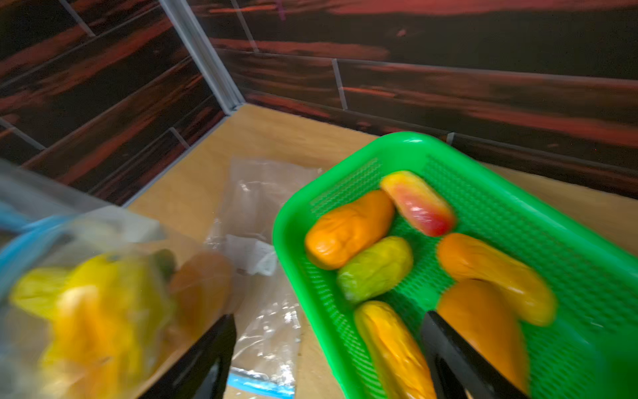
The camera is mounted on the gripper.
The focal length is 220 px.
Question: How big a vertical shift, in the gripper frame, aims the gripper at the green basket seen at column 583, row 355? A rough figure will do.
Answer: down: 14 centimetres

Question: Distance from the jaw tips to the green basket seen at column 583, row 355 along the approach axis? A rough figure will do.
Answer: 7 centimetres

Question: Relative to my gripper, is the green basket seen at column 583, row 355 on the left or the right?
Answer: right

